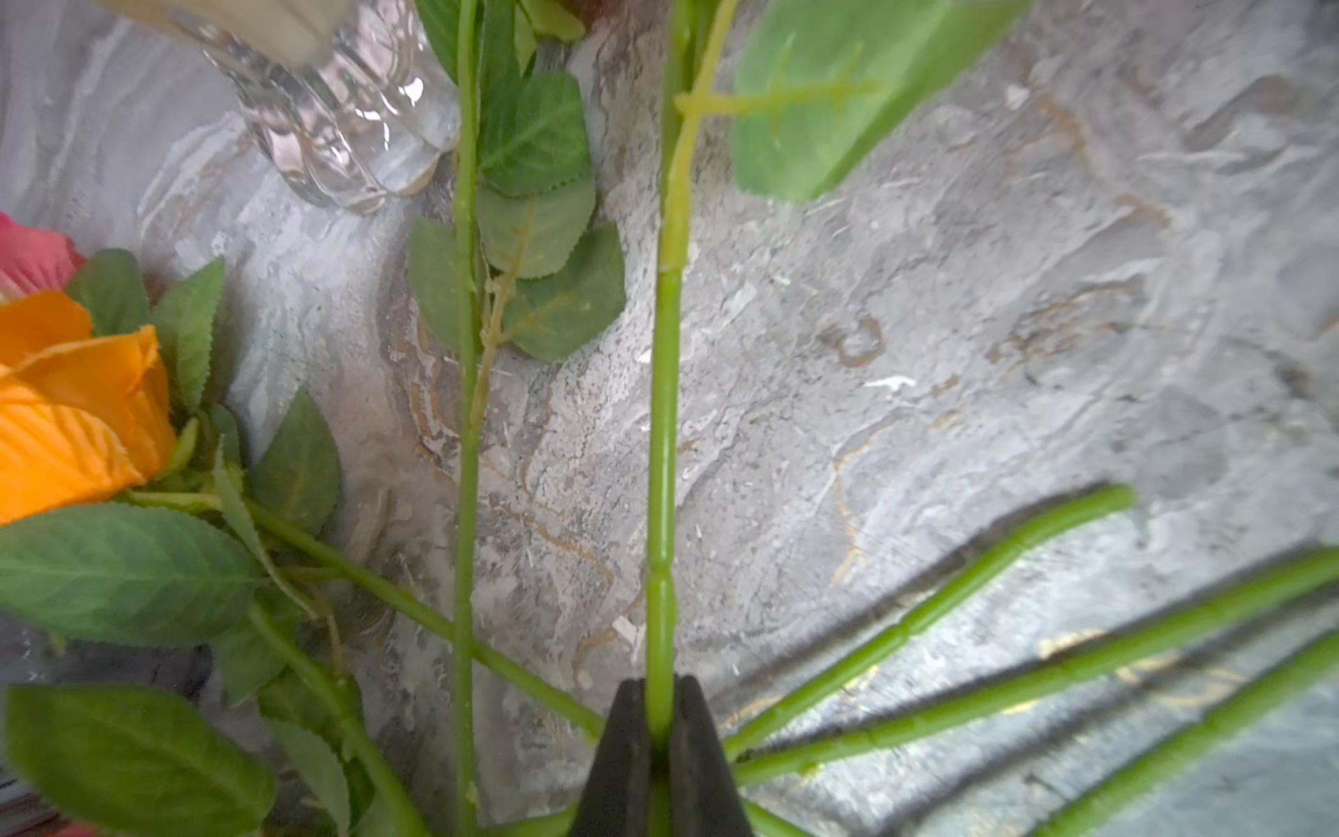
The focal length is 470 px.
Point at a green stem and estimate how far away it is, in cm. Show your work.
Position in the image: (1113, 498)
Endpoints: (742, 727), (1122, 486)
Apparent span = sqrt((1122 - 742)^2 + (727 - 486)^2) = 450 px
Physical span ≈ 11.3 cm
Depth = focal length * physical span / apparent span = 470 * 11.3 / 450 = 11.8 cm
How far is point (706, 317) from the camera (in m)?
0.137
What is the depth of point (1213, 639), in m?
0.111
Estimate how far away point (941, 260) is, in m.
0.126
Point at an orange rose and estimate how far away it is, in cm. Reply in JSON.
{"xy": [114, 451], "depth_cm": 12.3}
